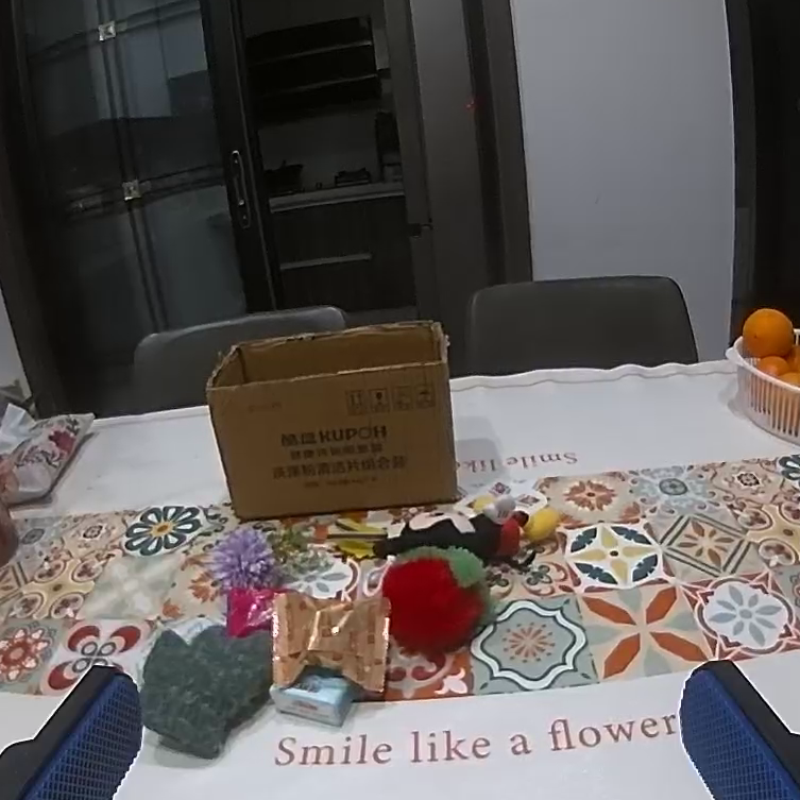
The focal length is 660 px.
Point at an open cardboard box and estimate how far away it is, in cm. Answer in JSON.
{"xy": [334, 420], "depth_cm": 61.0}
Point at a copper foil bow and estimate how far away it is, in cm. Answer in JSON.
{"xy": [332, 635], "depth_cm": 43.0}
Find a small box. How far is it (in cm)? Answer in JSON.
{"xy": [310, 699], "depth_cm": 42.8}
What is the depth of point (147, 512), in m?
0.72
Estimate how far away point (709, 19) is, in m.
1.27
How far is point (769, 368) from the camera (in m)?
0.73
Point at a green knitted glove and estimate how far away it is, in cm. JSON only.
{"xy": [201, 685], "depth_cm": 42.5}
